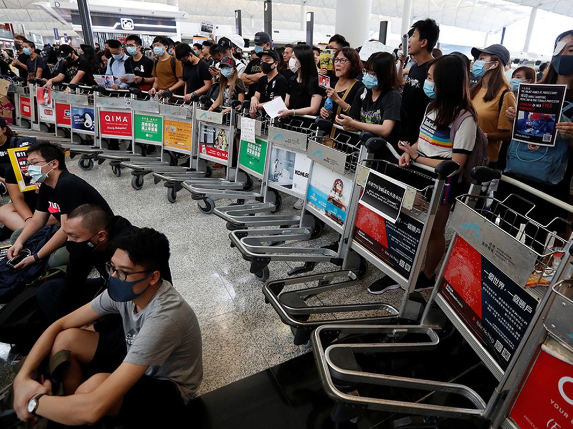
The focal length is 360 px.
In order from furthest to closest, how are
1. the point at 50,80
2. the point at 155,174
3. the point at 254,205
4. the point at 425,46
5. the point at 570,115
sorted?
1. the point at 50,80
2. the point at 155,174
3. the point at 254,205
4. the point at 425,46
5. the point at 570,115

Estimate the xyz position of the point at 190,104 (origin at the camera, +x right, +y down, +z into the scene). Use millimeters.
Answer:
(-1380, -1586, 5193)

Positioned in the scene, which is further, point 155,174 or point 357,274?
point 155,174

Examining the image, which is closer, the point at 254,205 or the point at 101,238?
the point at 101,238

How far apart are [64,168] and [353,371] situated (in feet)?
8.42

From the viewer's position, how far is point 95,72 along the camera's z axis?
8.18 m

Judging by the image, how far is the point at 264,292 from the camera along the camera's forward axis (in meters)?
2.27

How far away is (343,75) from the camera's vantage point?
11.2 ft

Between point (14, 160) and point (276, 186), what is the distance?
2.42 metres

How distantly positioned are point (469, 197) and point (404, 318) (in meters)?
0.91

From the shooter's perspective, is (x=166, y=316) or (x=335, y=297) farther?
(x=335, y=297)

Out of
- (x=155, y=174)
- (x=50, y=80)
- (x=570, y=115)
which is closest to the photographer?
(x=570, y=115)

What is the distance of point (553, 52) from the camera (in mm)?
2235

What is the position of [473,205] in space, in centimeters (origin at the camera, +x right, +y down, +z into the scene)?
(88, -4, 168)

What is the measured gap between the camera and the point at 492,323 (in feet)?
4.91

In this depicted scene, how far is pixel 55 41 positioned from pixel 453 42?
35.8 metres

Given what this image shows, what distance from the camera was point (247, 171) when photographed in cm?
413

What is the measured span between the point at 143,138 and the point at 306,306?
13.8 ft

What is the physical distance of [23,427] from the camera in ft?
4.90

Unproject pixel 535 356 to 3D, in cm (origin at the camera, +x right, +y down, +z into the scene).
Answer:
(85, 49, 121)

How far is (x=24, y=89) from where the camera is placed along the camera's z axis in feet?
23.6

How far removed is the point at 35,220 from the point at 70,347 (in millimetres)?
1614

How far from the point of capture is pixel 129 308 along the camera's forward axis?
5.73 ft
